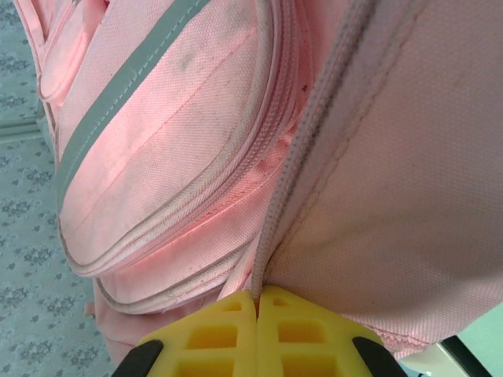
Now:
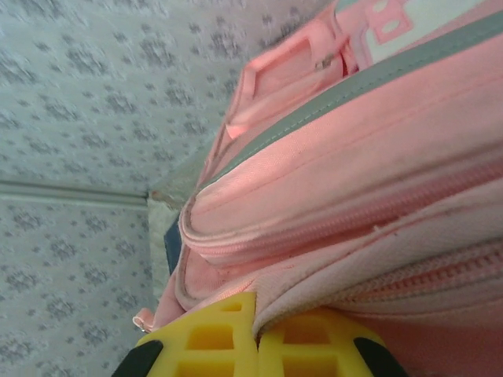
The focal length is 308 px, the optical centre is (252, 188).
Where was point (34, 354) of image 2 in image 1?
out of view
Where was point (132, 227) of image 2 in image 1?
[38, 155]
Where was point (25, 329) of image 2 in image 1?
out of view
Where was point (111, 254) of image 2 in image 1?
[24, 185]
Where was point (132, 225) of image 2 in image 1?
[38, 154]
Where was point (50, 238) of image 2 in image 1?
out of view
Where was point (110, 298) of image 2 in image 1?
[40, 223]
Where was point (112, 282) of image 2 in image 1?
[37, 208]
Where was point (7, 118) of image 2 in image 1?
out of view
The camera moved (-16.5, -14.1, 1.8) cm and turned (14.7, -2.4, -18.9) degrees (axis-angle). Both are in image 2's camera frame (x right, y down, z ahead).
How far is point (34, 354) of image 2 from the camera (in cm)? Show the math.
In image 1: out of view, so can't triangulate
Estimated depth ~ 53.6 cm
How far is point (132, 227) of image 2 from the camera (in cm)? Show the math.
In image 1: (38, 155)
Lens distortion: small
Without the rotation = (38, 155) rotated by (-14.7, 2.4, 18.9) degrees = (69, 170)
Parallax in x = 69 - 132 = -63 px
Pixels from centre = 69 - 252 = -183 px
Depth = (focal length * move right - pixels from centre * move ahead) / parallax = (308 * (-16.5) - (-183) * 1.8) / (-63) = (-5082 - (-329.4)) / (-63) = -4752.6 / (-63) = 75.4 cm
